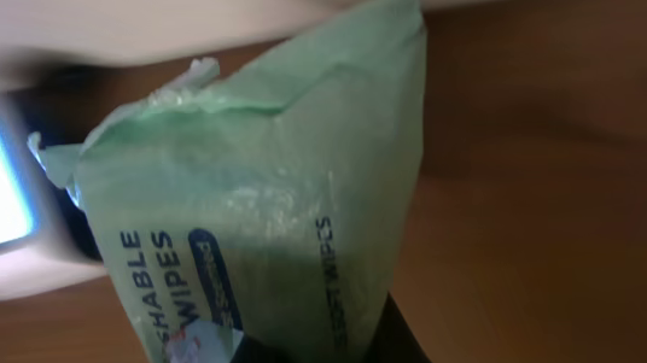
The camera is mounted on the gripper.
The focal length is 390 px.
Depth reading at the point at (x=503, y=261)?
0.236 metres.

Depth reading at the green wipes packet at (x=280, y=164)?
0.064 metres.

Depth reading at the point at (x=18, y=91)?
0.281 metres.

Depth reading at the point at (x=569, y=337)?
0.226 metres.

Depth reading at the point at (x=238, y=154)?
0.064 metres.

